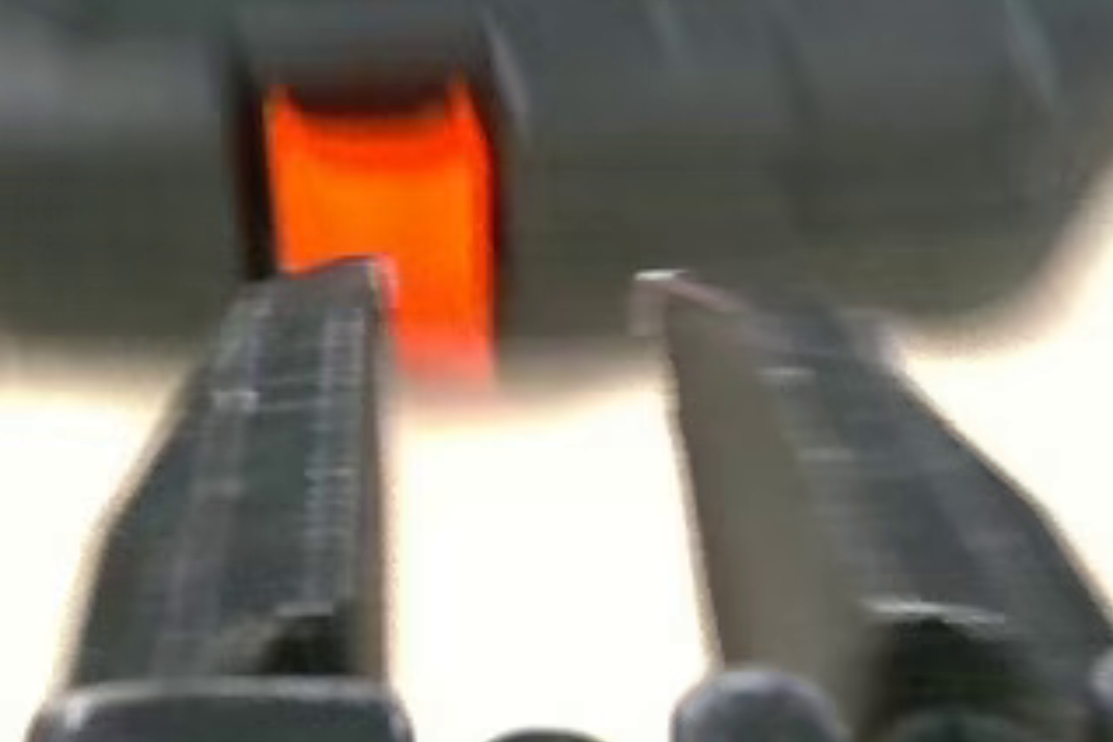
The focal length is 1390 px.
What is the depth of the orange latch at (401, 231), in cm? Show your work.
Physical size ≈ 3.1 cm
Edges: (275, 236), (492, 228)
Apparent size = √((492 − 275)² + (236 − 228)²) = 217 px
Depth = focal length × physical size / apparent size = 1390 × 3.1 / 217 = 19.9 cm
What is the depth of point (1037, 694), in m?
0.06
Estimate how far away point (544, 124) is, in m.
0.18
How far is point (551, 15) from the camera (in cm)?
19.5
